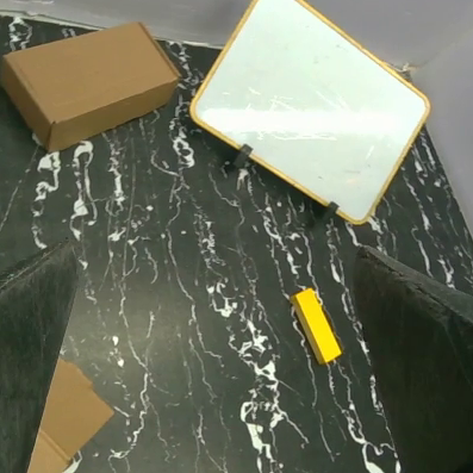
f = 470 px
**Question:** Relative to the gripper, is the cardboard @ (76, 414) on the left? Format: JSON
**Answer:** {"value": true}

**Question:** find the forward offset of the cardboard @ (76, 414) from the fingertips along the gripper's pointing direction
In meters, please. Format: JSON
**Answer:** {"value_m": 0.026}

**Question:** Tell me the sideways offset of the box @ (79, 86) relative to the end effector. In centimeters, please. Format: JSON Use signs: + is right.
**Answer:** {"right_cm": -15.1}

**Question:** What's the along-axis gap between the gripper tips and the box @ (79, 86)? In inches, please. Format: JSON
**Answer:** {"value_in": 13.2}

